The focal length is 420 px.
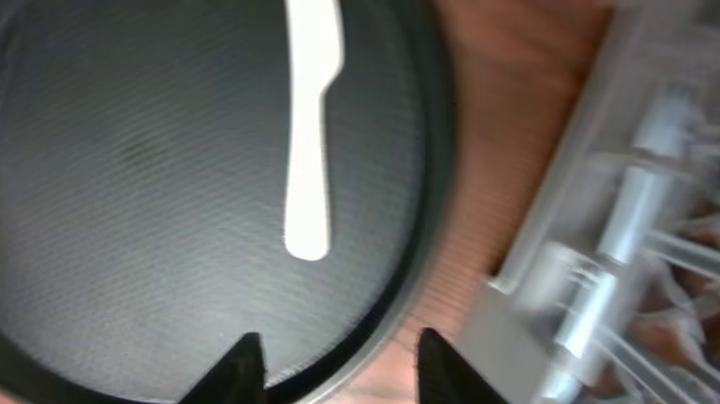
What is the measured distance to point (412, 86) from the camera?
0.754ft

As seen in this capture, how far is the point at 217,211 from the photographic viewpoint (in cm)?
24.8

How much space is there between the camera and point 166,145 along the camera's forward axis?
9.66 inches

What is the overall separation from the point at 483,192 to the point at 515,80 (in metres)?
0.062

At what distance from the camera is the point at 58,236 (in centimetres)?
25.8

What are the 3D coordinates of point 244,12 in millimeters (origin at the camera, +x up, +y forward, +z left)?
(105, 233, 64)

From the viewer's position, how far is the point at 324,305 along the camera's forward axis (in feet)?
0.824

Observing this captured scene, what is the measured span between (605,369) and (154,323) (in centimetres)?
26.8

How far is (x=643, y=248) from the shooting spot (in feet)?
0.727

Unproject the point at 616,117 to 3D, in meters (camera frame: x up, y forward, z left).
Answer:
(0.035, 0.184, -0.108)

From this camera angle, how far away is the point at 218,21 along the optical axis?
0.768ft

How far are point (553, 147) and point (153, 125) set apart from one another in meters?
0.228

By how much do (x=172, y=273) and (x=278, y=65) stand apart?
0.462ft

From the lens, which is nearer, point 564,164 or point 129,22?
point 564,164

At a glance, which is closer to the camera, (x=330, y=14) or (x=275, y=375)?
(x=330, y=14)

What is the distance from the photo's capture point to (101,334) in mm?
265

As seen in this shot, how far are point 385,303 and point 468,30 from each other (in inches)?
6.16

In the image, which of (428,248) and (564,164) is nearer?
(564,164)

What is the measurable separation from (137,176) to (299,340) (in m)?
0.140

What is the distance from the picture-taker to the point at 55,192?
254 mm

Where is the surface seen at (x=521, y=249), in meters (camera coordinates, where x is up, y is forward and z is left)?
(-0.026, 0.234, -0.087)
